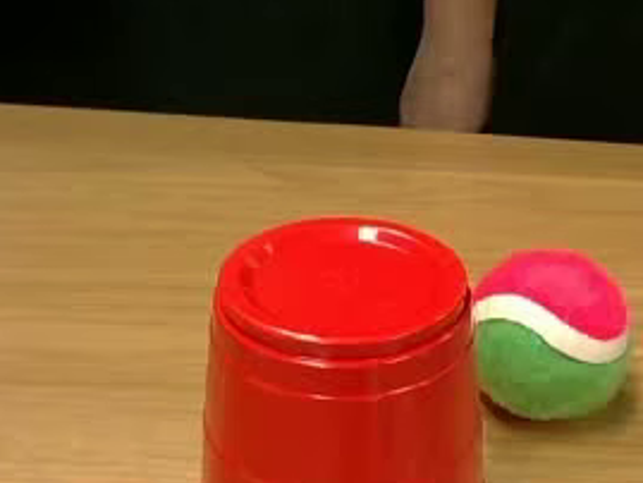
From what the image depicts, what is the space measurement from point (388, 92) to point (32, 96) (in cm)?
26.1

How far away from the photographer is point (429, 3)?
2.107ft

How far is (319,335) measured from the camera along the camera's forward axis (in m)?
0.209

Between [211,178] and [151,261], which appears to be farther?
[211,178]

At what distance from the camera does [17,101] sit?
731 mm

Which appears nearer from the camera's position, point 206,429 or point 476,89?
point 206,429

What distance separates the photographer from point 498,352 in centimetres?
32.8

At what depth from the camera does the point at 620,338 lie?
12.88 inches

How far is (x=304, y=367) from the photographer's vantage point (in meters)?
0.210

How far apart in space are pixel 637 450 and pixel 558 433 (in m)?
0.030

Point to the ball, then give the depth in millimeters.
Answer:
[546, 335], 320 millimeters

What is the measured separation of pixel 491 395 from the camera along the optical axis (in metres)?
0.345

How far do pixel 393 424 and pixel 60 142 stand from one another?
434 mm

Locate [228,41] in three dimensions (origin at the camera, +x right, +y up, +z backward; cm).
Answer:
(-6.2, 13.7, -67.0)

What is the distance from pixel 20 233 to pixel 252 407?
1.006 feet

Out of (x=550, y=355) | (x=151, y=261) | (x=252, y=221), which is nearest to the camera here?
(x=550, y=355)

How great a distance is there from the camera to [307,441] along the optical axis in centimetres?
21.8

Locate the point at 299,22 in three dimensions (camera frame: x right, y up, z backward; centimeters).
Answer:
(-1.3, 14.9, -65.5)
